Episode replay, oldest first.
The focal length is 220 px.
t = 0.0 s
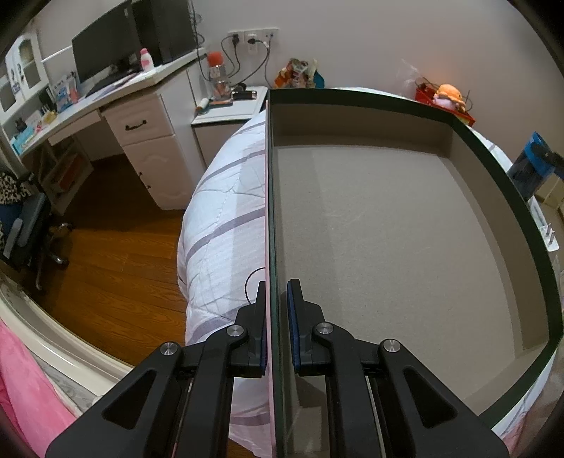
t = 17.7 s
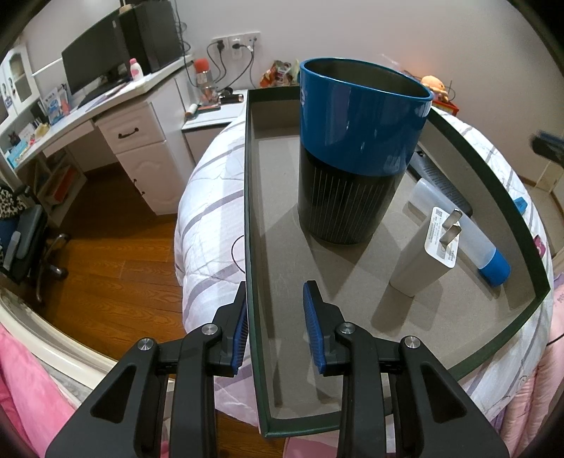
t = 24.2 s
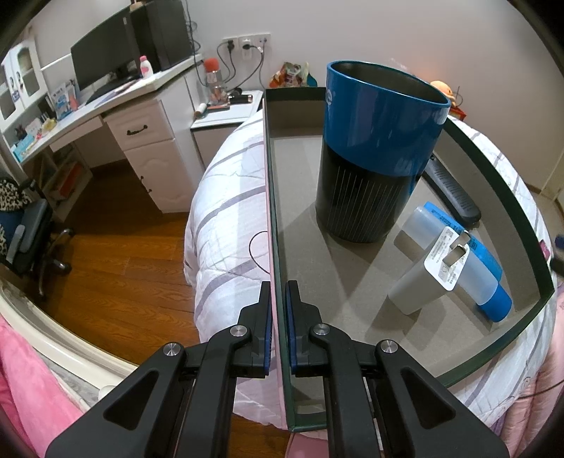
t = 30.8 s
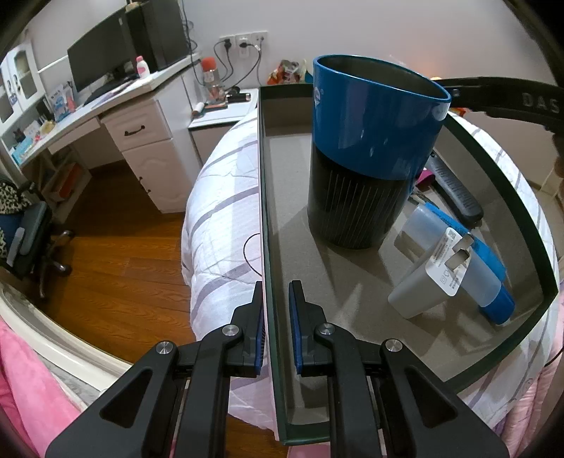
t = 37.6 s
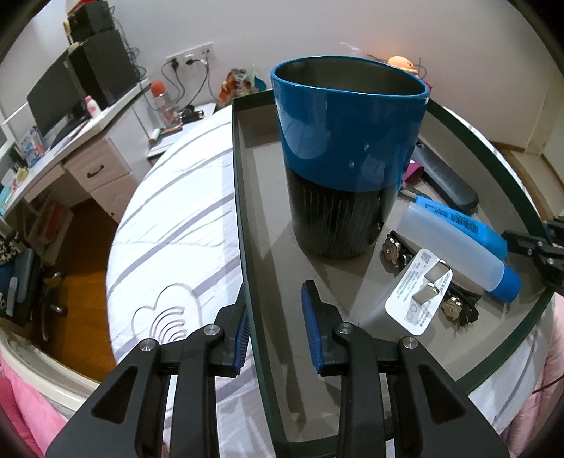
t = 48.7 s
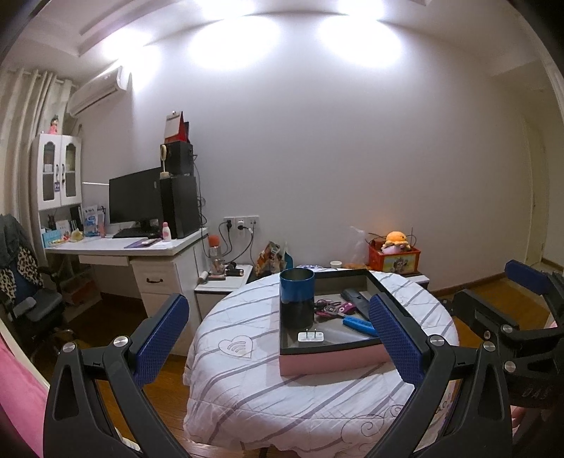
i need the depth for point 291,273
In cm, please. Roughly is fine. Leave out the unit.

42

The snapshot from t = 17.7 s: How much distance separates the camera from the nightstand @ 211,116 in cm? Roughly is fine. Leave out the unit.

85

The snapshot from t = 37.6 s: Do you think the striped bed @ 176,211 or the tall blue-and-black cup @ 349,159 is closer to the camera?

tall blue-and-black cup

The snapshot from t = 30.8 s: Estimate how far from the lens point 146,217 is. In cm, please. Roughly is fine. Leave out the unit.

111

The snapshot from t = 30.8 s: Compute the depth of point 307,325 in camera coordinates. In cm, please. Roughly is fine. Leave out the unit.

8

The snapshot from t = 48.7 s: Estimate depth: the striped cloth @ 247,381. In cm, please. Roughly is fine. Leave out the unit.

27

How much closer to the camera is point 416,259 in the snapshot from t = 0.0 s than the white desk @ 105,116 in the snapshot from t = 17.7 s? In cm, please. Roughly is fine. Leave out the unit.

43

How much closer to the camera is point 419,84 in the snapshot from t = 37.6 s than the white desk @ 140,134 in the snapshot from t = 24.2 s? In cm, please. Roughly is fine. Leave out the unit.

62

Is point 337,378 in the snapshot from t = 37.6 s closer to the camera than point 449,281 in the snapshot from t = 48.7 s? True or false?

True

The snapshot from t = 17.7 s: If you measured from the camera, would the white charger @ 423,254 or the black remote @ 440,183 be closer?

white charger

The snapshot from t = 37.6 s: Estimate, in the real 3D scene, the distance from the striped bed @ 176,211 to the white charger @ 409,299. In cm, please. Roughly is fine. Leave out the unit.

19

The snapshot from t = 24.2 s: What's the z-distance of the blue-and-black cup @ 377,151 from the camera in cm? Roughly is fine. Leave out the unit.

9

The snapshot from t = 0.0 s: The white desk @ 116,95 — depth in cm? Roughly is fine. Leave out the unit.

51

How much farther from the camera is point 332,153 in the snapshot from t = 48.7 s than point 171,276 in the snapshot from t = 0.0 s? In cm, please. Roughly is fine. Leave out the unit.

46

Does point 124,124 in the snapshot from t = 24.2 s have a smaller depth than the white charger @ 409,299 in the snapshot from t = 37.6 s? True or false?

False

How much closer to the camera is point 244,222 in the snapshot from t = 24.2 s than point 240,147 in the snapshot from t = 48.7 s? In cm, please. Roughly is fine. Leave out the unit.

119

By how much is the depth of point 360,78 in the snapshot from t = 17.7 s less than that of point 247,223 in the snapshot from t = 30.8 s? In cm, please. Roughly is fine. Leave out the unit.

7

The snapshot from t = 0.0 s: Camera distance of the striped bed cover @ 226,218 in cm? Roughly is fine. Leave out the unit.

16

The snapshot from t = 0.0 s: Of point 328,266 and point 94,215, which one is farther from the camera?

point 94,215

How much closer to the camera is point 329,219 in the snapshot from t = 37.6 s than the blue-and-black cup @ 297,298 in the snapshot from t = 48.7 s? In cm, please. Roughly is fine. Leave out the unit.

27

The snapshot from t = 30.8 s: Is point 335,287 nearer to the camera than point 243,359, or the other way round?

point 243,359

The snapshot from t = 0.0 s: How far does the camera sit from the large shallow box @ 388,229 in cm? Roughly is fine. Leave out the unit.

15

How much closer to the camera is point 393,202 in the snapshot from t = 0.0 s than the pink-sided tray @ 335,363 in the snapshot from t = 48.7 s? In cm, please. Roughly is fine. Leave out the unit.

11

